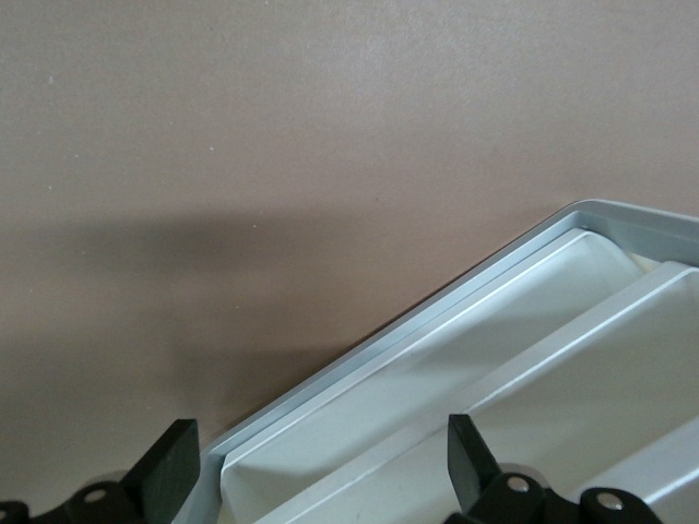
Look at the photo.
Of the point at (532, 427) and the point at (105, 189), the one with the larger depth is the point at (105, 189).
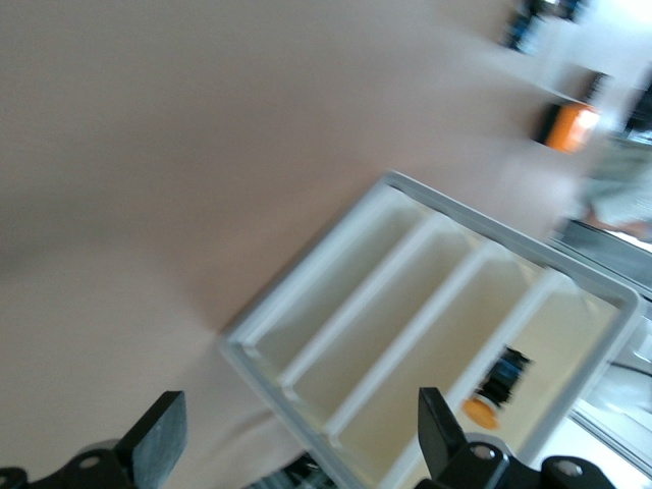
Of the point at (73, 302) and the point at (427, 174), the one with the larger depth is the point at (427, 174).
